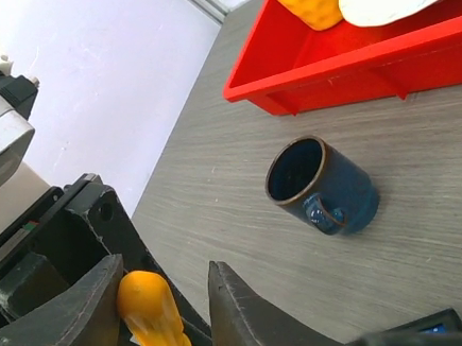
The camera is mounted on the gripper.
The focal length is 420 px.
Width-wise, the blue mug at pixel <313, 182> comes in at 6.1 cm.
At its longest, the blue mug at pixel <313, 182> measures roughly 9.4 cm.
The estimated depth of the blue mug at pixel <313, 182> from the camera is 31.4 cm.
